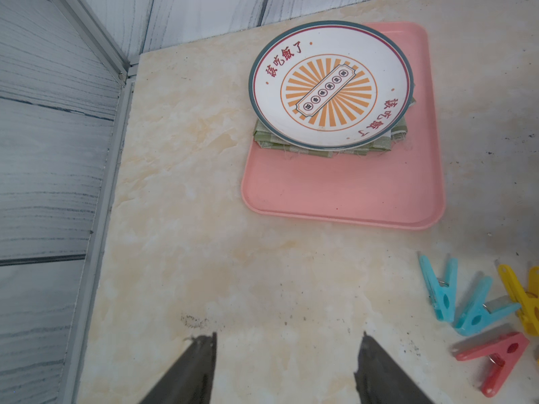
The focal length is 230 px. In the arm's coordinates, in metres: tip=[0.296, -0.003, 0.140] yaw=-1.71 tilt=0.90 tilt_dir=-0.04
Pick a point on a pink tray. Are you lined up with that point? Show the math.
Pink tray: pixel (387, 190)
Spot straight below the gripper: (293, 331)
Error right in the image ~ 0.107 m
Error up in the image ~ 0.131 m
Image right, in the arm's axes = (cos(yaw), sin(yaw)) = (cos(-1.71), sin(-1.71)) = (-0.139, -0.990)
Image up, in the arm's axes = (-sin(yaw), cos(yaw)) = (0.990, -0.139)
Move = error right * image right + error up * image up = 0.107 * (-0.139, -0.990) + 0.131 * (0.990, -0.139) = (0.115, -0.124) m
Target = tip + move = (0.296, -0.003) + (0.115, -0.124) = (0.411, -0.127) m
Distance to move = sqrt(0.115**2 + (-0.124)**2) = 0.169 m
Lined up (within 0.02 m)? 0.169 >= 0.02, so no
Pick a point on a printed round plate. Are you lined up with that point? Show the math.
Printed round plate: pixel (330, 77)
Spot straight below the gripper: (293, 331)
Error right in the image ~ 0.060 m
Error up in the image ~ 0.281 m
Image right, in the arm's axes = (cos(yaw), sin(yaw)) = (cos(-1.71), sin(-1.71)) = (-0.139, -0.990)
Image up, in the arm's axes = (-sin(yaw), cos(yaw)) = (0.990, -0.139)
Move = error right * image right + error up * image up = 0.060 * (-0.139, -0.990) + 0.281 * (0.990, -0.139) = (0.270, -0.098) m
Target = tip + move = (0.296, -0.003) + (0.270, -0.098) = (0.566, -0.101) m
Distance to move = sqrt(0.270**2 + (-0.098)**2) = 0.287 m
Lined up (within 0.02 m)? 0.287 >= 0.02, so no
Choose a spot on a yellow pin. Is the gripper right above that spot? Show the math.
Yellow pin: pixel (533, 313)
Spot straight below the gripper: (293, 331)
Error right in the image ~ 0.198 m
Error up in the image ~ 0.013 m
Image right, in the arm's axes = (cos(yaw), sin(yaw)) = (cos(-1.71), sin(-1.71)) = (-0.139, -0.990)
Image up, in the arm's axes = (-sin(yaw), cos(yaw)) = (0.990, -0.139)
Move = error right * image right + error up * image up = 0.198 * (-0.139, -0.990) + 0.013 * (0.990, -0.139) = (-0.015, -0.198) m
Target = tip + move = (0.296, -0.003) + (-0.015, -0.198) = (0.281, -0.201) m
Distance to move = sqrt((-0.015)**2 + (-0.198)**2) = 0.199 m
Lined up (within 0.02 m)? 0.199 >= 0.02, so no
